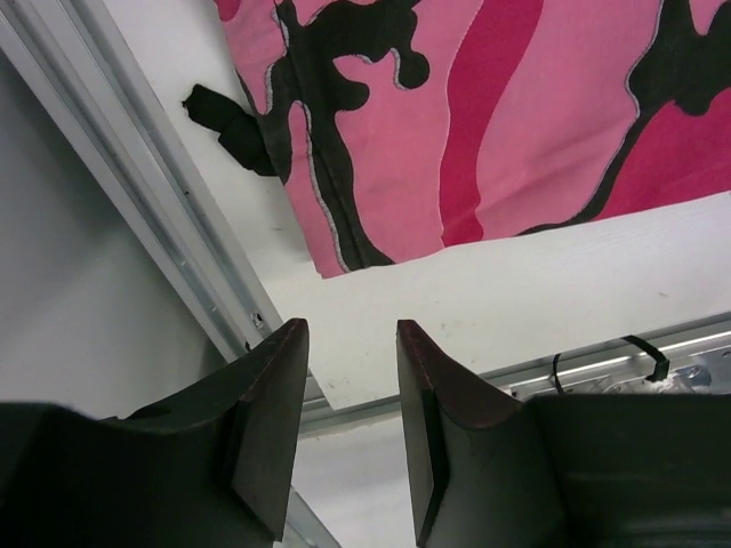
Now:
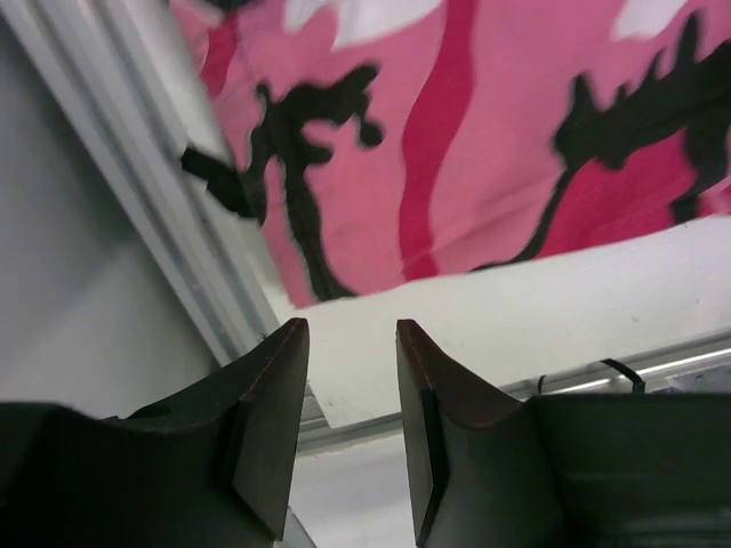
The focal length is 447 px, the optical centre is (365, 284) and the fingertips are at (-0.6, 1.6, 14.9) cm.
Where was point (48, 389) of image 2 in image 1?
[42, 388]
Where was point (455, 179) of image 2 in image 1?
[508, 127]
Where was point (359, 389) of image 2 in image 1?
[362, 371]
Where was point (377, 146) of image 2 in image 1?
[420, 86]
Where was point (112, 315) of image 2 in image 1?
[102, 306]
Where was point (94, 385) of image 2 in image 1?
[86, 382]
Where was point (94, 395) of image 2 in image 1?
[88, 392]
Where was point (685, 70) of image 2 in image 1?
out of view
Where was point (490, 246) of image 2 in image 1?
[544, 205]
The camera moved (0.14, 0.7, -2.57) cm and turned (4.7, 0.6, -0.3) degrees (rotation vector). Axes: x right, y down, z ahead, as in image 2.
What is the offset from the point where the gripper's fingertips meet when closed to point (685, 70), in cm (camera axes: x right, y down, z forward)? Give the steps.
In image 1: out of view, so can't triangulate
Depth ≈ 21.8 cm
Right of the camera ≈ 16.0 cm
Down from the camera ≈ -10.7 cm
Offset = (right, down, depth) − fingertips = (16.0, -10.7, 21.8) − (-0.6, 1.6, 14.9) = (16.6, -12.3, 6.9) cm
Between the fingers? no
